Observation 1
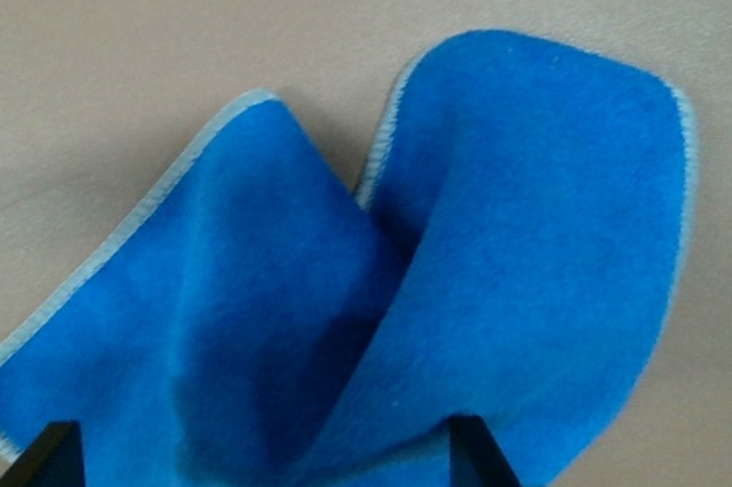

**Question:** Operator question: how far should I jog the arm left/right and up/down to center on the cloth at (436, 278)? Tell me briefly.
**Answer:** Translate 1.6 inches to the right and 1.6 inches up.

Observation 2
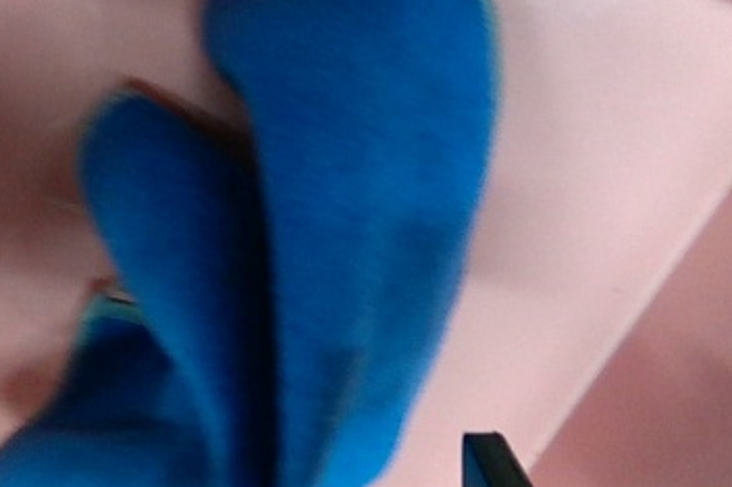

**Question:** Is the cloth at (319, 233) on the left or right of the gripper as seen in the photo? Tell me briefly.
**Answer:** I'm going with right.

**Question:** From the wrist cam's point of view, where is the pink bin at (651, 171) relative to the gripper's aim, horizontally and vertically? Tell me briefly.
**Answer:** You'd go 4.7 inches to the right and 1.8 inches up.

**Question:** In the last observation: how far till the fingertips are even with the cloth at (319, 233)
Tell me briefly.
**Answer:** Approx. 0.4 inches.

